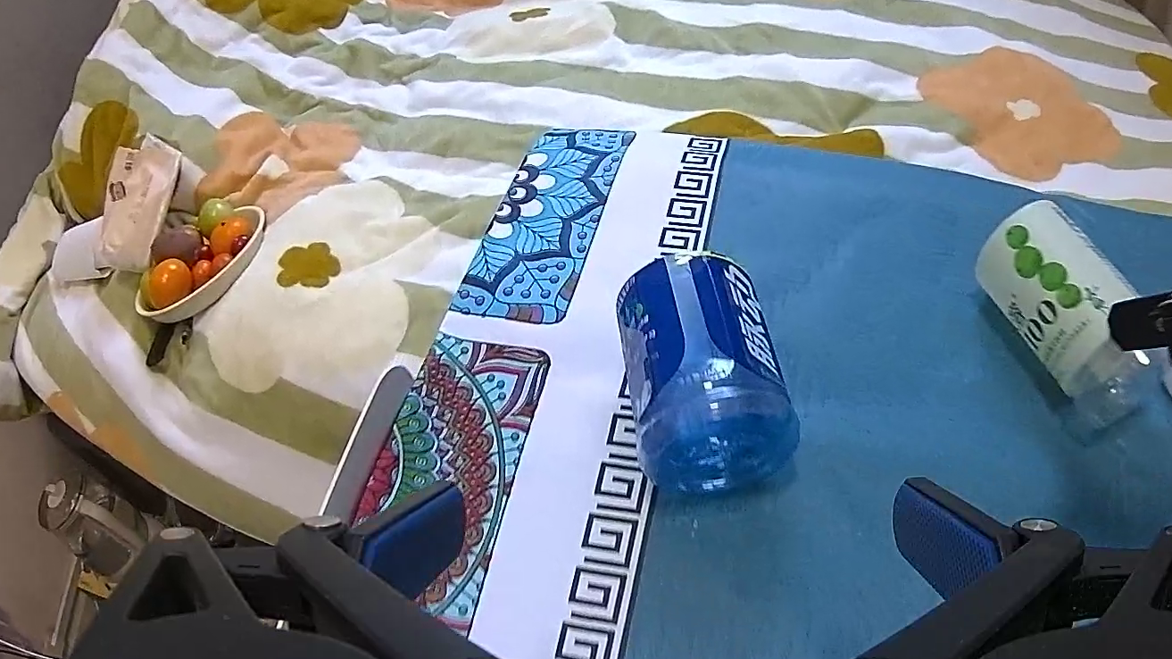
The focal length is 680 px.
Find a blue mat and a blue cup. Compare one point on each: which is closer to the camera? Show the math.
Blue mat: at (871, 269), depth ≈ 36.1 cm
Blue cup: at (707, 375), depth ≈ 25.4 cm
Comparison: 25.4 < 36.1
Answer: blue cup
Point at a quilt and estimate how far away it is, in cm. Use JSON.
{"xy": [602, 54], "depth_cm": 81.0}
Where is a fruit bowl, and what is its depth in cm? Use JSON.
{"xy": [202, 269], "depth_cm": 60.9}
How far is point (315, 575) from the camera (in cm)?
7.9
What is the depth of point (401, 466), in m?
0.29
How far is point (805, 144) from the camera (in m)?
0.69
